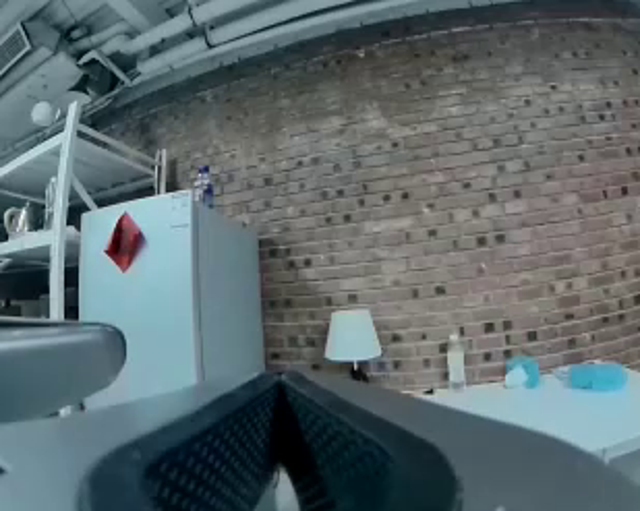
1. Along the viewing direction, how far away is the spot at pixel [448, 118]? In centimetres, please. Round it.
131
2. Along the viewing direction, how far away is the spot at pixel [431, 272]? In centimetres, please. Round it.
129
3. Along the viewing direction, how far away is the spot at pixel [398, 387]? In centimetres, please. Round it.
128
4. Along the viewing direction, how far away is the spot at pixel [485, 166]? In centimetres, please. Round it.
126
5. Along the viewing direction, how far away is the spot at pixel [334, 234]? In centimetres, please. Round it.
139
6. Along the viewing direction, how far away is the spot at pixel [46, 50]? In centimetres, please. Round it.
120
